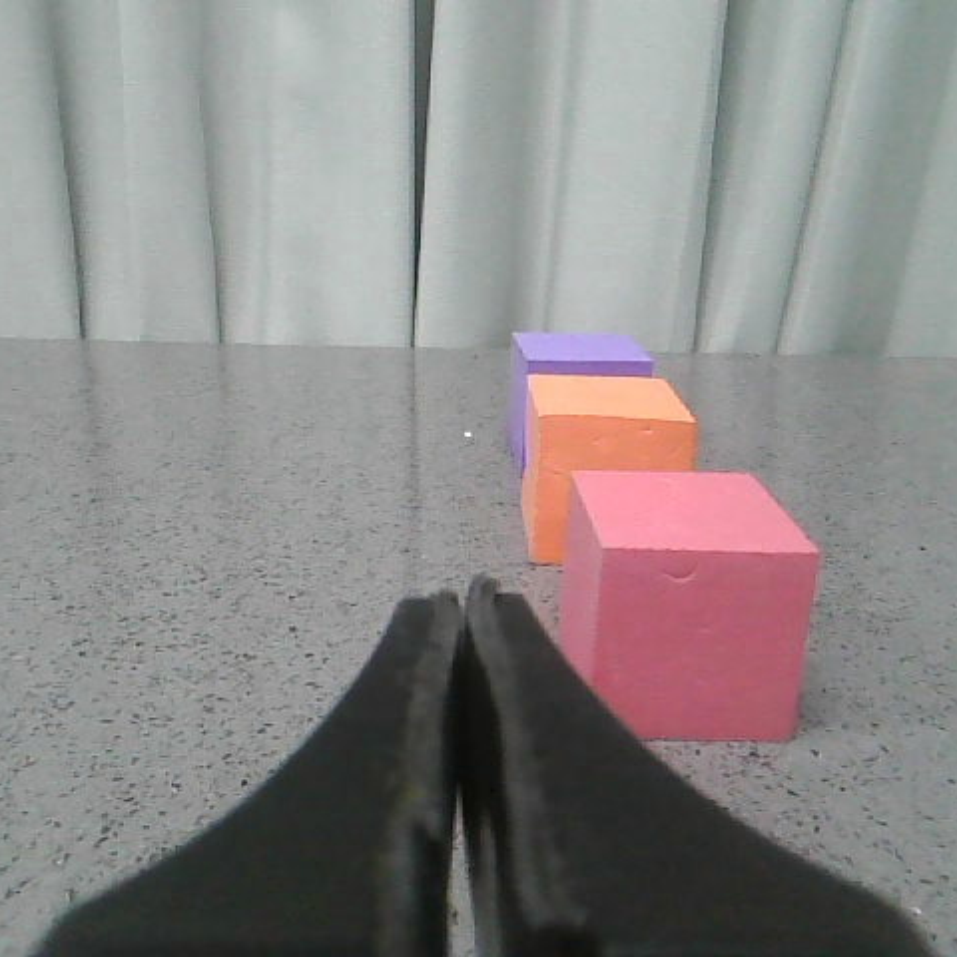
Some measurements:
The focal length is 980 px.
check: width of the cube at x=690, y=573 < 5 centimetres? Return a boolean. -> false
